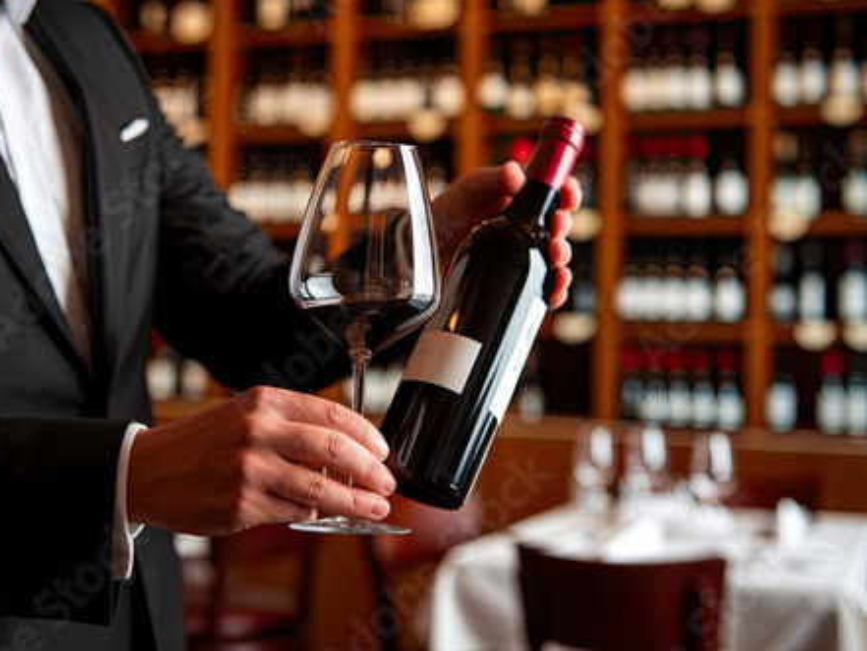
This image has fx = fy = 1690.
Comparing the wine glass at x=364, y=266 and the white shirt cuff, the one that measures more along its longest axis is the wine glass.
The wine bottle at x=480, y=335 has a width of 7 centimetres.
From the image, the width of the wine glass at x=364, y=266 is estimated at 9 centimetres.
The maximum extent of the wine bottle at x=480, y=335 is roughly 27 centimetres.
Seen from the camera, the wine glass stem at x=358, y=384 lies at a depth of 104 centimetres.
Taking depth into account, the wine glass at x=364, y=266 and the white shirt cuff at x=118, y=512 are 21 centimetres apart.
As far as I can tell, the wine bottle at x=480, y=335 is 112 centimetres from the camera.
